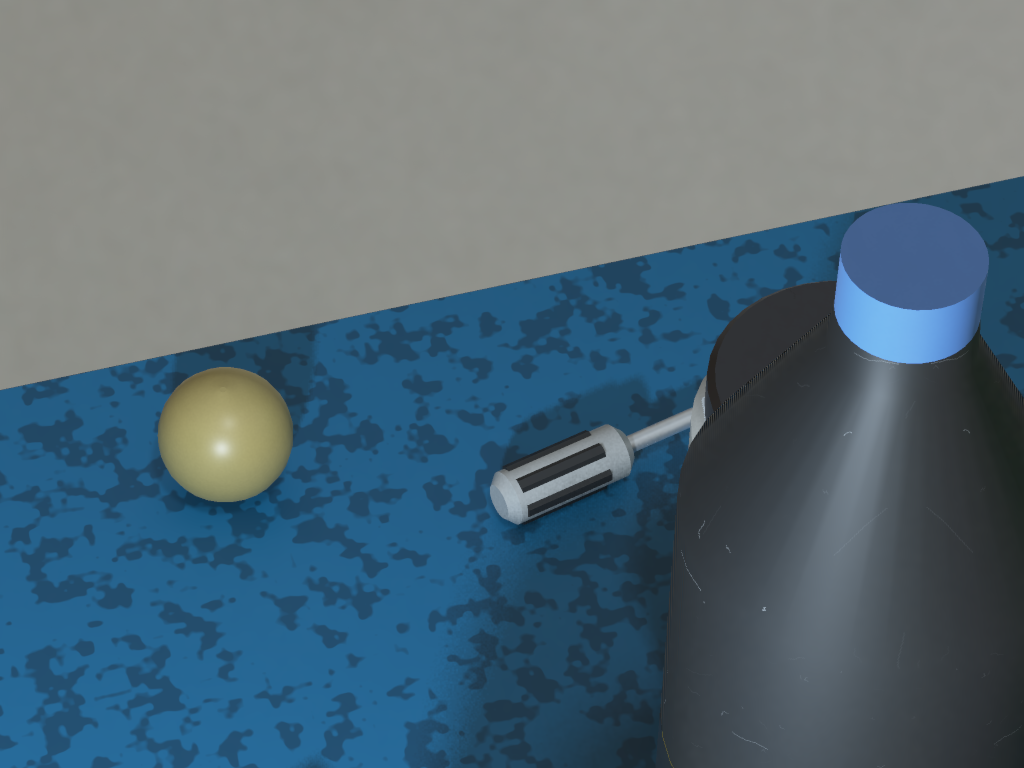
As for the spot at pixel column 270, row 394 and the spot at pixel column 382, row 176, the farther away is the spot at pixel column 382, row 176.
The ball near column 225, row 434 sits 109.6 centimetres from the camera.
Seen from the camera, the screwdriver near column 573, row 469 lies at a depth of 111.4 centimetres.
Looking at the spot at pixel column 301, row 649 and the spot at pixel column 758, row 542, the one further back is the spot at pixel column 301, row 649.
